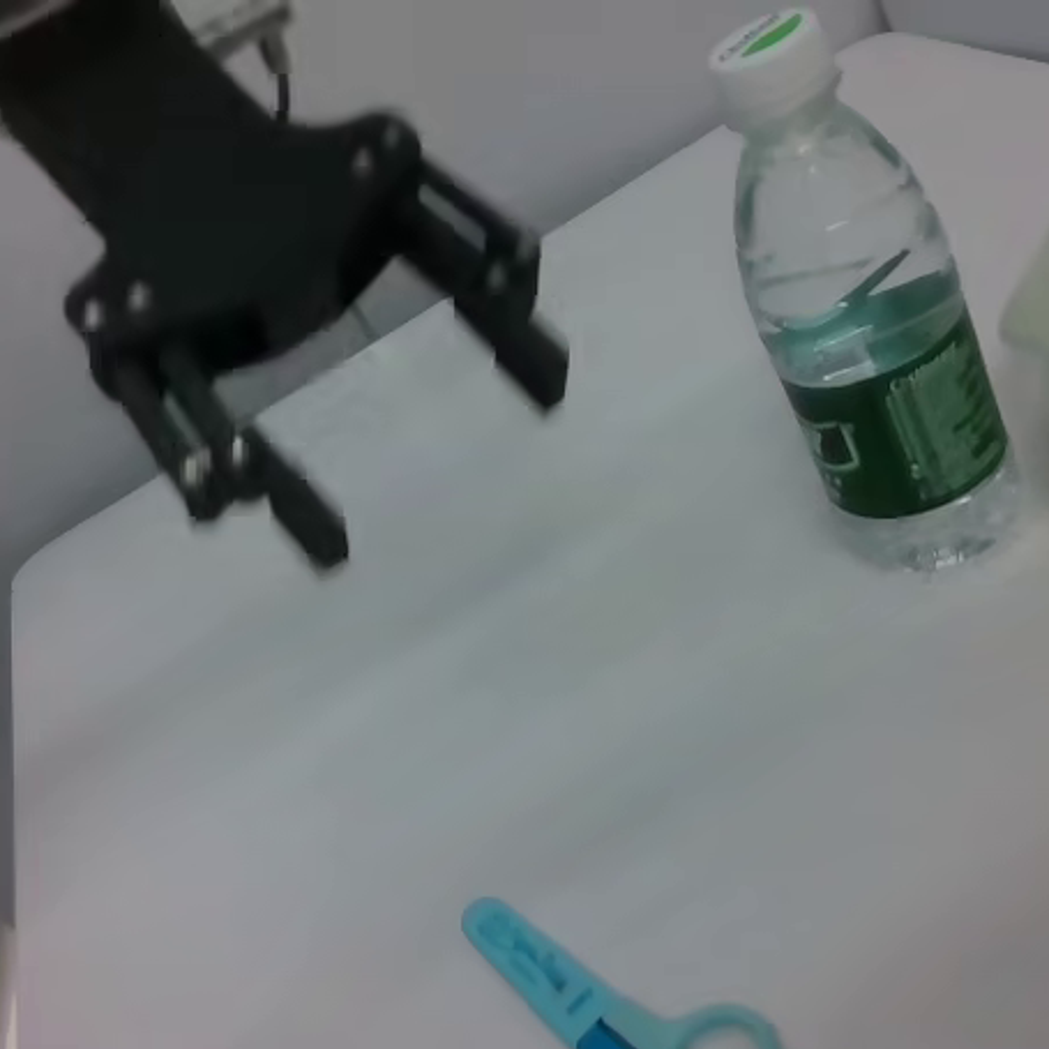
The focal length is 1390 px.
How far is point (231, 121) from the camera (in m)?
0.333
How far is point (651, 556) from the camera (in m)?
0.535
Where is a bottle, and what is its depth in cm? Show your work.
Pixel: (872, 346)
Opposite edges: (757, 324), (953, 255)
Apparent size = √((953 − 757)² + (324 − 255)²) = 208 px
True size ≈ 5.9 cm
Depth = focal length × true size ÷ apparent size = 1390 × 5.9 ÷ 208 = 39.4 cm
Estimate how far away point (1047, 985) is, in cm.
33.5
